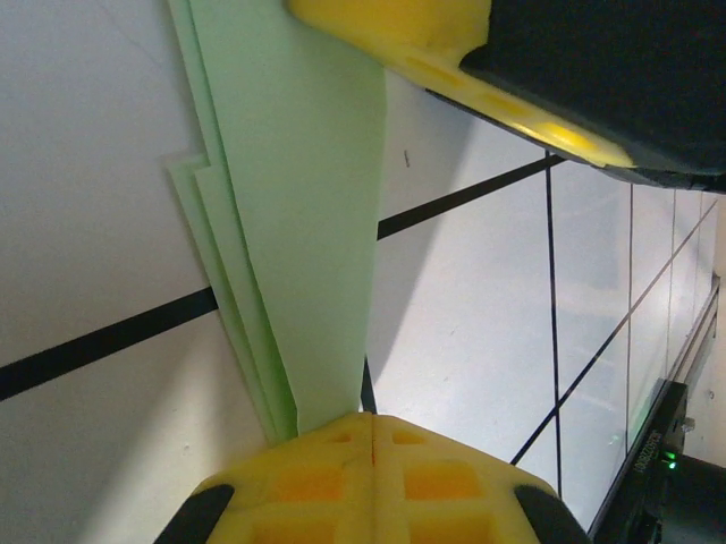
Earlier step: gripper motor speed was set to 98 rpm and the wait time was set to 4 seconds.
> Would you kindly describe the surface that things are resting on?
It is a pale, whitish surface crossed by dark straight lines, like large tiles.
> Measure the surface at (724, 235) to the surface at (289, 69), straight line.
579 mm or so.
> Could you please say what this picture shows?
A closed yellow gripper points at some folded or layered light green paper-like material on a pale surface with dark lines, with a yellow and black object at the upper right and dark equipment with a small green light at the lower right.
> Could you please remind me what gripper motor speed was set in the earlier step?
98 rpm
> what depth is the paper located at (301, 228) at
Roughly 83 mm.
> What's the range from the camera to the surface at (289, 69)?
I'd say 78 mm.
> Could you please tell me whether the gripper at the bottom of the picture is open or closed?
The gripper looks closed, with its two yellow fingers meeting in the middle.
